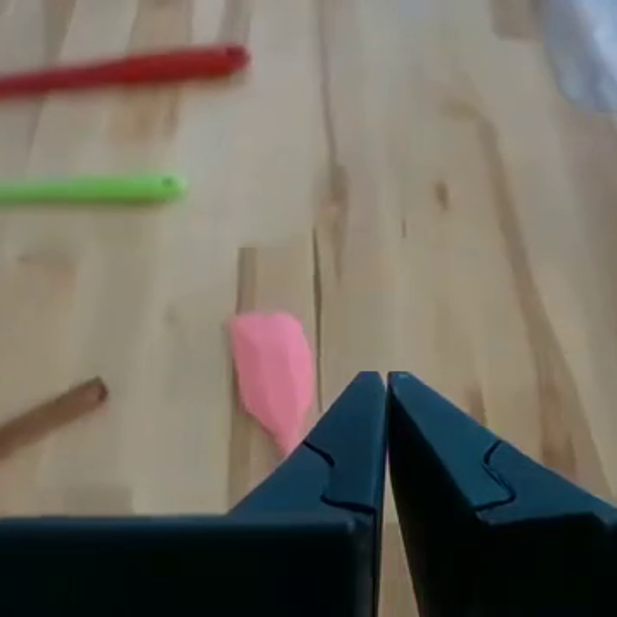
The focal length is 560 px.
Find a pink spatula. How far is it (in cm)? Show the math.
Location: (272, 358)
Endpoints: (239, 389), (313, 376)
Size in the image = √((313 − 239)² + (389 − 376)²) = 75 px
Physical size ≈ 3.8 cm
Distance = focal length × physical size / size in the image = 560 × 3.8 / 75 = 28.4 cm
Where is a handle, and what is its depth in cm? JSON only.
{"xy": [212, 61], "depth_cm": 39.0}
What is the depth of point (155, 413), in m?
0.28
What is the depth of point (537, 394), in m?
0.30
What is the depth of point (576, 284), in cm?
34.0
